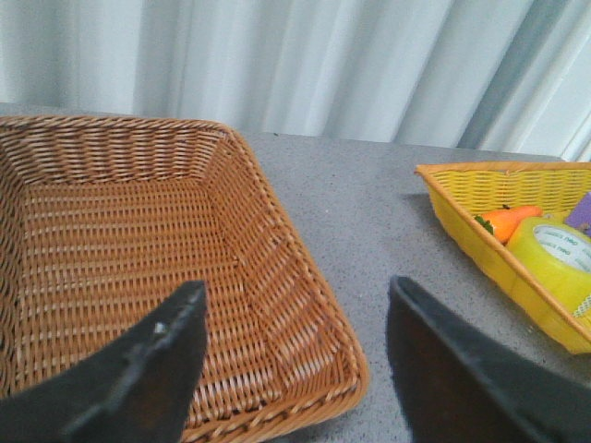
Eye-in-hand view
> Looking at this photo, would you say the point at 575,225 is nearer to the camera than the point at 169,123? (Y/N)
N.
> Find the real distance, not the image one, between the point at 301,47 and the point at 290,366.
0.46 m.
> What's the camera-distance offset of the point at 290,366 beyond the point at 324,398?
0.05 m.
> How far back from the lens is the point at 3,105?
0.55 m.
> How far does the camera sit from the point at 301,47?
0.63 m.
